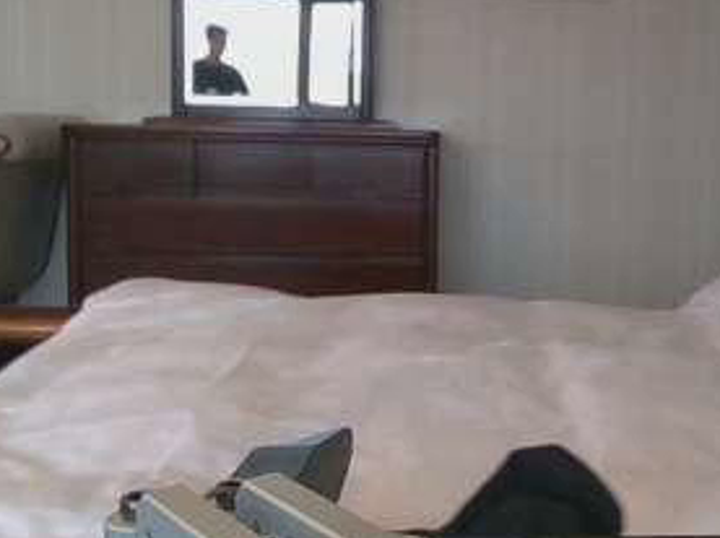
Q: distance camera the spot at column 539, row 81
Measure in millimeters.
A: 3677
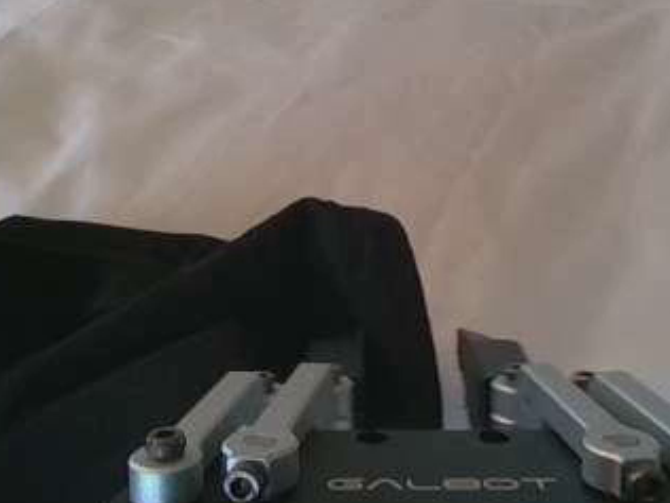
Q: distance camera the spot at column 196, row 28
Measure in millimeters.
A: 503
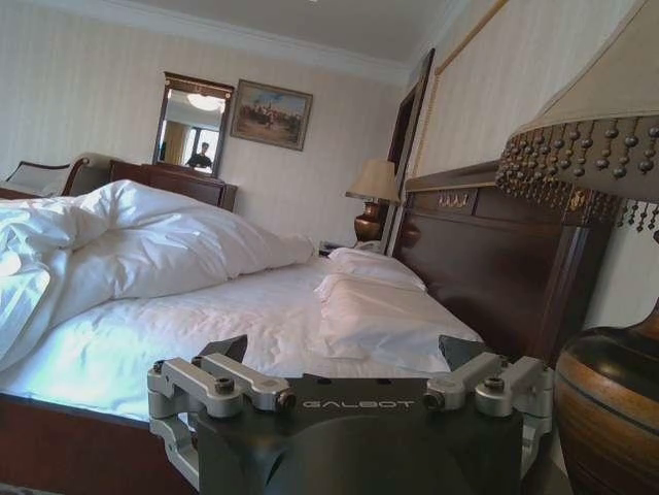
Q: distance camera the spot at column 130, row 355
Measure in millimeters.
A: 886
